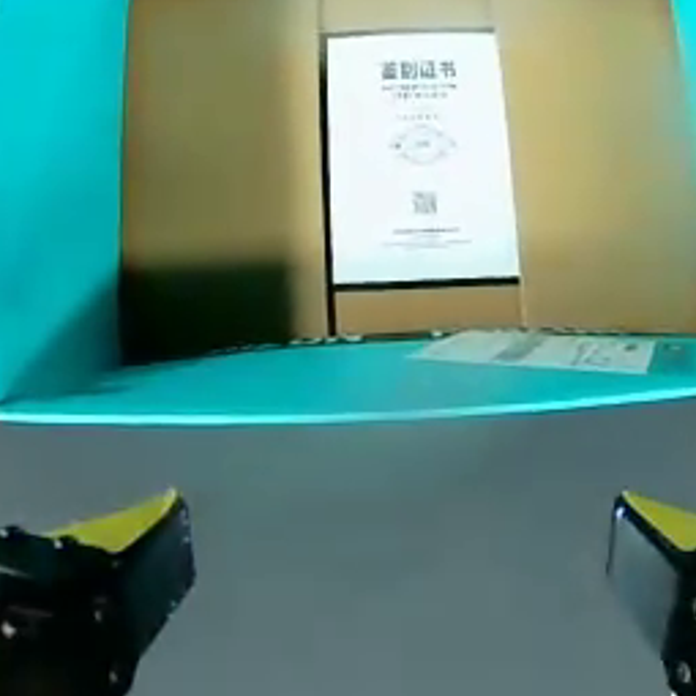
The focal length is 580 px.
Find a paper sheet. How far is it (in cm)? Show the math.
Position in the image: (418, 151)
Endpoints: (325, 163), (507, 156)
Span in pixels = √((507 − 325)² + (163 − 156)²) = 182 px
Actual span ≈ 11.3 cm
Distance from the camera = focal length × actual span ÷ span in pixels = 580 × 11.3 ÷ 182 = 36.0 cm
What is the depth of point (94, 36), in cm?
28.9
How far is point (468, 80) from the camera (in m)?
0.34
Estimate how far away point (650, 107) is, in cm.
34.2
